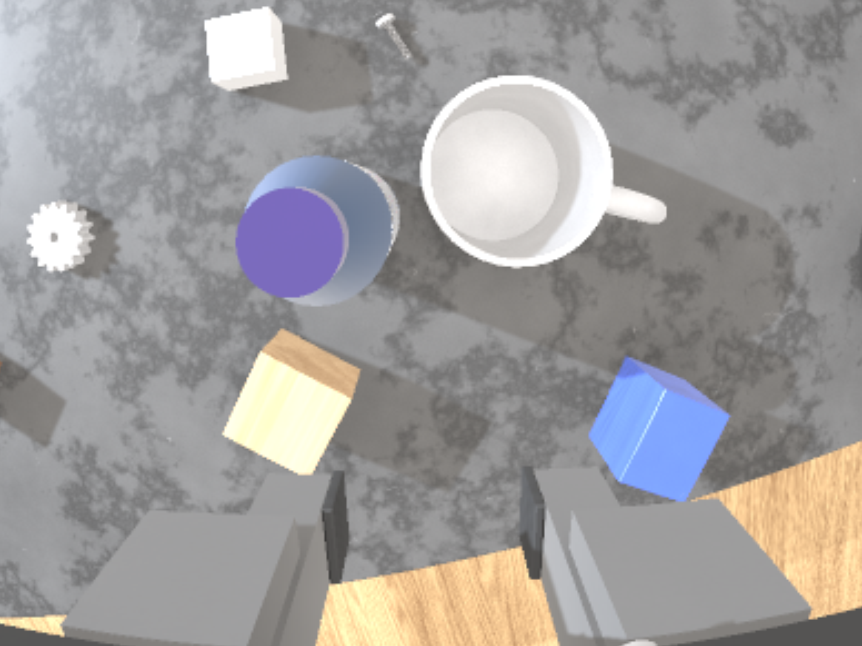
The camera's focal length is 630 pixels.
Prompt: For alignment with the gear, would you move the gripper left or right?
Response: Confirmed: left.

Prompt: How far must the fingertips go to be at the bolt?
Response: Estimated at 24.3cm.

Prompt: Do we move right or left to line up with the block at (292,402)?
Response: Left, as far as I can tell.

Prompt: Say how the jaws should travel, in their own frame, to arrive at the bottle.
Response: Should be 3.2cm left, 4.3cm up and 6.7cm forward.

